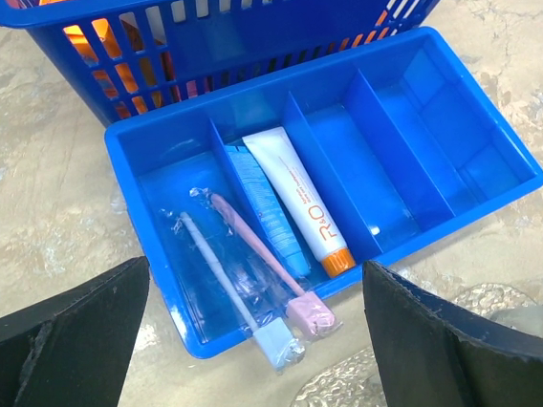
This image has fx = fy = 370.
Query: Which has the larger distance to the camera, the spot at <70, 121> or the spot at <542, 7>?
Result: spot at <542, 7>
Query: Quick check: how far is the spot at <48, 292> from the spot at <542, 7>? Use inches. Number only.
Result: 29.4
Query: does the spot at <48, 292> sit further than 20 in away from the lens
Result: No
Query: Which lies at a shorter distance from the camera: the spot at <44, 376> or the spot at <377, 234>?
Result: spot at <44, 376>
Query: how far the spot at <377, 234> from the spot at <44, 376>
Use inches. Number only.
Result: 13.4
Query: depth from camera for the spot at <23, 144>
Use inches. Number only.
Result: 14.9
